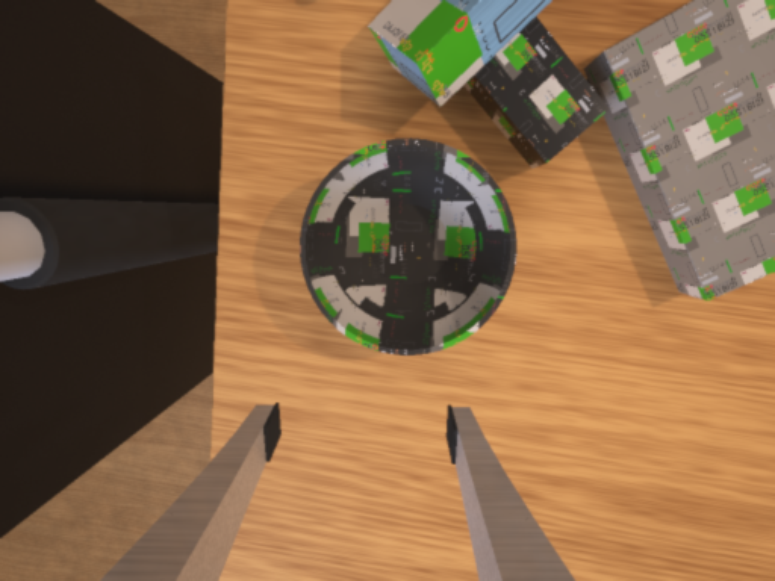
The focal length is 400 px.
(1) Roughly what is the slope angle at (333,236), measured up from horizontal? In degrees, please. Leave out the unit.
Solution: 54
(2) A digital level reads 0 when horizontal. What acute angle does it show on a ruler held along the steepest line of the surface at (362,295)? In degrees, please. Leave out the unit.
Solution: 48
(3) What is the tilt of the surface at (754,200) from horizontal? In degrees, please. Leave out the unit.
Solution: 0
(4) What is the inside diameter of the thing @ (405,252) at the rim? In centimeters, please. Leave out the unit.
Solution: 15.7
